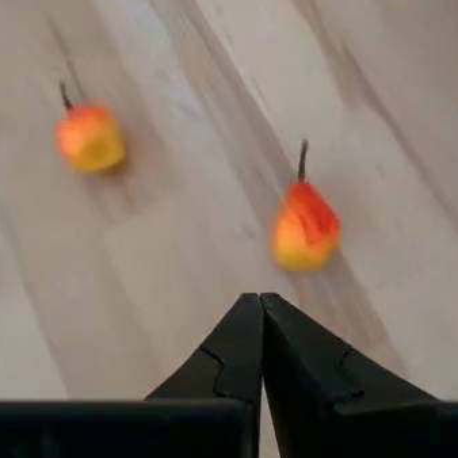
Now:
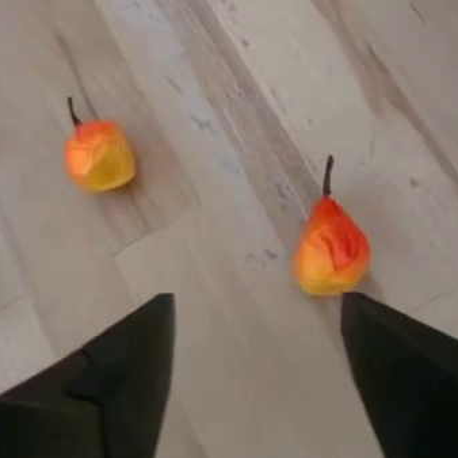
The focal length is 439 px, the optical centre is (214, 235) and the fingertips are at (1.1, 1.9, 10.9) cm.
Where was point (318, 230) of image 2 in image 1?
[293, 209]
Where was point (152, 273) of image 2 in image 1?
[139, 251]
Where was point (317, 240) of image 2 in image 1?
[292, 217]
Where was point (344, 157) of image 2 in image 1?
[317, 144]
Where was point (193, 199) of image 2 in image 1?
[178, 182]
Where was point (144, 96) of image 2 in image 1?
[134, 86]
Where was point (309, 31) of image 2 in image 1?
[289, 30]
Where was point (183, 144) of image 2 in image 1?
[169, 130]
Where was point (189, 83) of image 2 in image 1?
[176, 73]
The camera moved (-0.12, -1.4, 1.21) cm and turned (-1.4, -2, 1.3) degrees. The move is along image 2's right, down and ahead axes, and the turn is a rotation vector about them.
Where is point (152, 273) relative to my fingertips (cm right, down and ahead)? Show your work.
Same point in image 1: (139, 251)
Lens distortion: small
With the camera's turn undone = (139, 251) rotated by (1.4, 2, -1.3) degrees = (155, 242)
Shift in y = 242 - 273 = -31 px
Pixels from centre = 242 - 235 = 7 px
Depth = (focal length · move down - pixels from centre · move ahead) / shift = (439 · (-1.4) - 7 · 1.21) / (-31) = (-614.6 - 8.47) / (-31) = -623.07 / (-31) = 20.1 cm
Right of the camera = (x - centre x) · depth / focal length = (152 - 214) · 20.1 / 439 = -2.8 cm
Down from the camera = (y - centre y) · depth / focal length = (273 - 235) · 20.1 / 439 = 1.7 cm
Offset = (right, down, depth) - fingertips = (-2.8, 1.7, 20.1) - (1.1, 1.9, 10.9) = (-3.9, -0.2, 9.2) cm
Between the fingers? no
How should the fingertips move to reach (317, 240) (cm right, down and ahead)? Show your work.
Same point in image 1: (292, 217)
Lens distortion: small
With the camera's turn undone = (292, 217) rotated by (1.4, 2, -1.3) degrees = (307, 204)
Shift in y = 204 - 240 = -36 px
Pixels from centre = 204 - 235 = -31 px
Depth = (focal length · move down - pixels from centre · move ahead) / shift = (439 · (-1.4) - (-31) · 1.21) / (-36) = (-614.6 - (-37.51)) / (-36) = -577.09 / (-36) = 16.0 cm
Right of the camera = (x - centre x) · depth / focal length = (317 - 214) · 16.0 / 439 = 3.8 cm
Down from the camera = (y - centre y) · depth / focal length = (240 - 235) · 16.0 / 439 = 0.2 cm
Offset = (right, down, depth) - fingertips = (3.8, 0.2, 16.0) - (1.1, 1.9, 10.9) = (2.7, -1.7, 5.1) cm
Between the fingers? no
